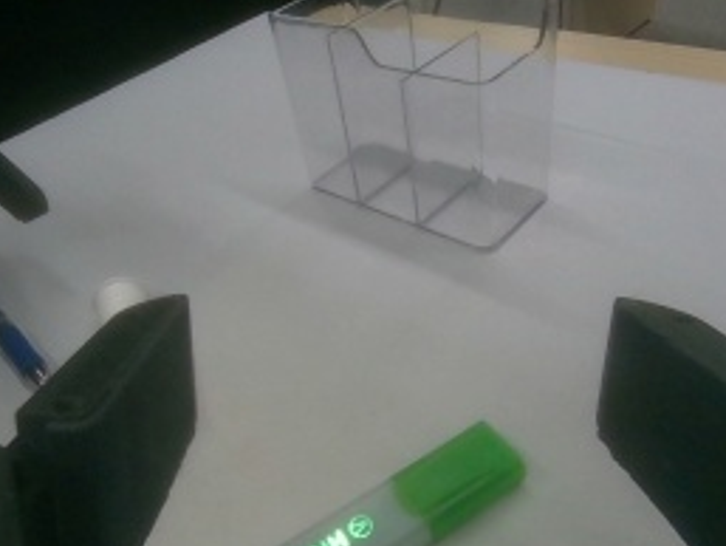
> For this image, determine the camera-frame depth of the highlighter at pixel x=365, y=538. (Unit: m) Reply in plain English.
The depth of the highlighter at pixel x=365, y=538 is 0.185 m.
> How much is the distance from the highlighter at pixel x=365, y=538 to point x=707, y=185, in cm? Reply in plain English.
Measured point to point, the highlighter at pixel x=365, y=538 and point x=707, y=185 are 24.9 cm apart.
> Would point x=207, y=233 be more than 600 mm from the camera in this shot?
No
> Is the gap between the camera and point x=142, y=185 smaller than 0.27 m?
No
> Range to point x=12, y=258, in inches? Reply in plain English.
Point x=12, y=258 appears at a camera distance of 14.2 in.
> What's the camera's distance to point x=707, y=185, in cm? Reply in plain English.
The estimated depth of point x=707, y=185 from the camera is 31.5 cm.
